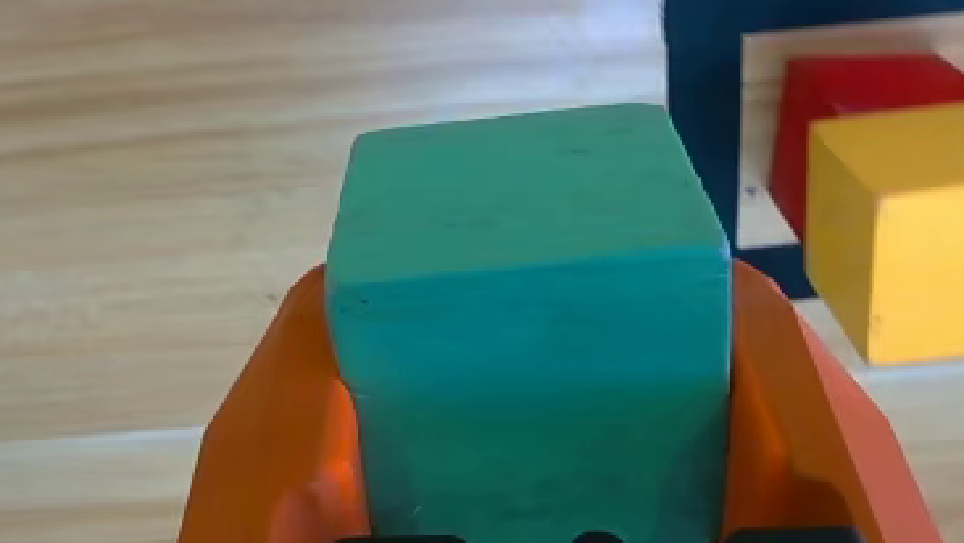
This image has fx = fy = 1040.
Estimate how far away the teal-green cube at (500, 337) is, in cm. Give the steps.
Physical span ≈ 4.1 cm
Edges: (336, 351), (727, 319)
Span in the image = √((727 − 336)² + (351 − 319)²) = 392 px
Distance = focal length × physical span ÷ span in the image = 1040 × 4.1 ÷ 392 = 10.9 cm
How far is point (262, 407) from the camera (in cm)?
10.9
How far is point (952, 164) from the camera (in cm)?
20.6
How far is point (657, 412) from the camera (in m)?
0.112
